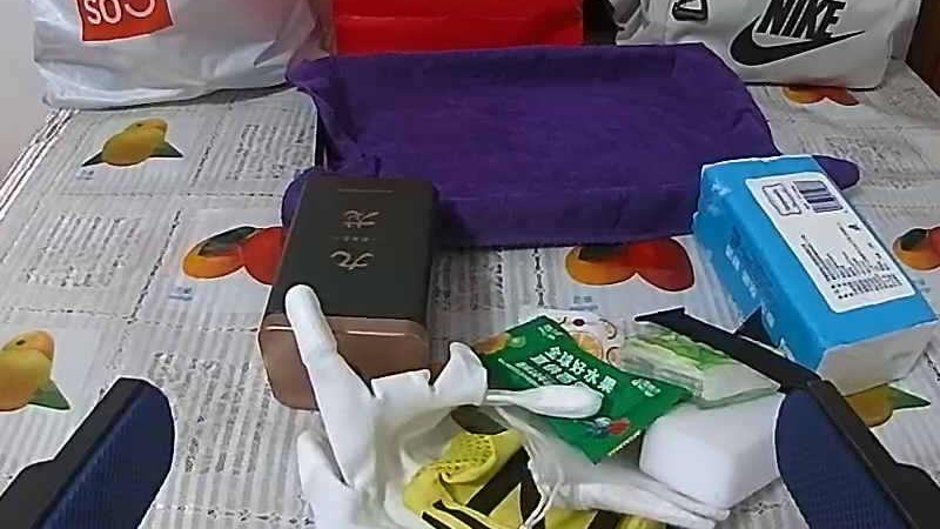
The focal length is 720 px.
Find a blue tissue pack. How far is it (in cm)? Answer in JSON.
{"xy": [812, 263], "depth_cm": 37.1}
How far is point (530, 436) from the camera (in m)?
0.303
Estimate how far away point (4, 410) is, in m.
0.328
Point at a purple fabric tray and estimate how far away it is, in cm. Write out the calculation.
Location: (548, 126)
Edge pixels: (315, 157), (773, 137)
Span in pixels = √((773 - 315)² + (157 - 137)²) = 458 px
Actual span ≈ 34.4 cm
Depth = focal length · actual span / span in pixels = 720 · 34.4 / 458 = 54.1 cm
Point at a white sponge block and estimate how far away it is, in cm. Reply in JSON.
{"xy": [706, 452], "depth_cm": 28.1}
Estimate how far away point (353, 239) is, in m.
0.373
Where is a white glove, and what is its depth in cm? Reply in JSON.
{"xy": [371, 422], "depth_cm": 29.6}
